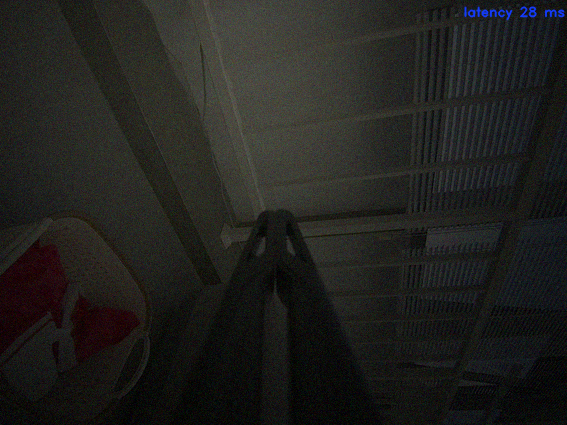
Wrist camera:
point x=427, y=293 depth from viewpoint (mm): 1230
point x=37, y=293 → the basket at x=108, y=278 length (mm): 128
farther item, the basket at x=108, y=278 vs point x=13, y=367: basket at x=108, y=278
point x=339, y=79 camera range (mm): 959
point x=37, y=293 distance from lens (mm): 364
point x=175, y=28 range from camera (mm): 790
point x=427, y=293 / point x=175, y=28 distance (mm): 1332
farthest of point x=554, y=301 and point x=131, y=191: point x=554, y=301
